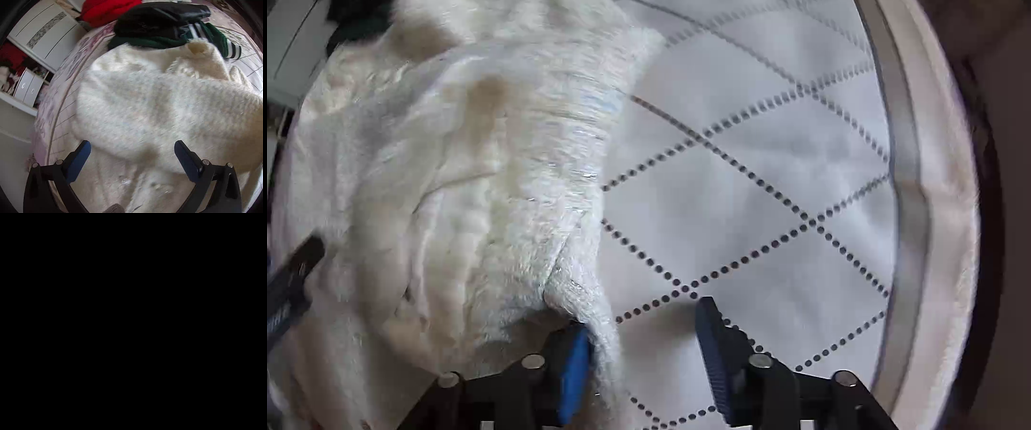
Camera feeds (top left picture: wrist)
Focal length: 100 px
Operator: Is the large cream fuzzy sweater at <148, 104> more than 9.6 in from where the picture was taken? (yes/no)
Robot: No.
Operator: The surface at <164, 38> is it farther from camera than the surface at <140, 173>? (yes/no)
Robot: Yes.
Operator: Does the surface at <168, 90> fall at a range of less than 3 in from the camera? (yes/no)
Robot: No.
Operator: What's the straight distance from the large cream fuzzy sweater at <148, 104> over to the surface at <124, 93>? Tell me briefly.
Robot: roughly 2.1 in
